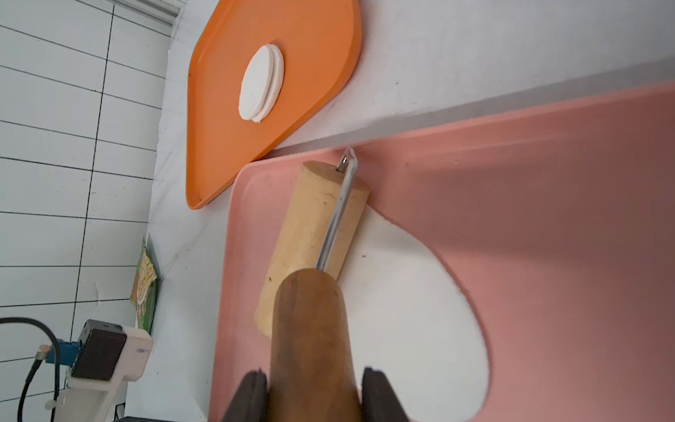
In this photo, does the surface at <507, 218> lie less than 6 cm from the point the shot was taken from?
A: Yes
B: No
B
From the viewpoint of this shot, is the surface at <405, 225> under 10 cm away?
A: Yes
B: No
B
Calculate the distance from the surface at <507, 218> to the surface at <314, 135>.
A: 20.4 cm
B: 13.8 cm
B
